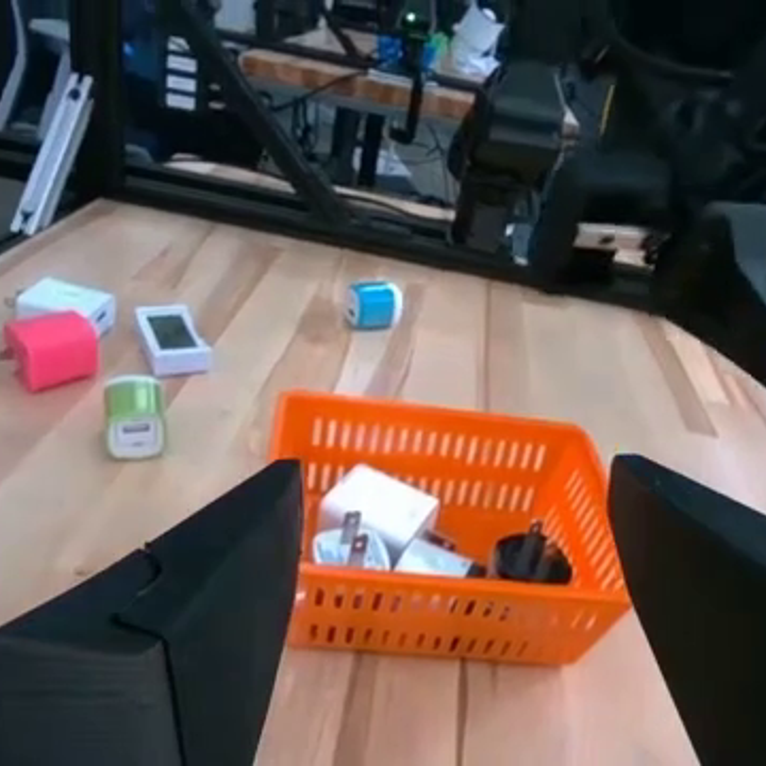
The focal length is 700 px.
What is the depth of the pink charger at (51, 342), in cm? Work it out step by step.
True size: about 3.8 cm
Endpoints: (44, 315), (63, 381)
Apparent size = sqrt((63 - 44)^2 + (381 - 315)^2) = 69 px
Depth = focal length * true size / apparent size = 700 * 3.8 / 69 = 38.6 cm
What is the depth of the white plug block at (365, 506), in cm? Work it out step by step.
True size: about 4.5 cm
Endpoints: (330, 490), (423, 533)
Apparent size = sqrt((423 - 330)^2 + (533 - 490)^2) = 102 px
Depth = focal length * true size / apparent size = 700 * 4.5 / 102 = 30.9 cm
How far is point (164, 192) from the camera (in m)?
0.651
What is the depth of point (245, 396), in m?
0.422
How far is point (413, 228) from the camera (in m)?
0.671
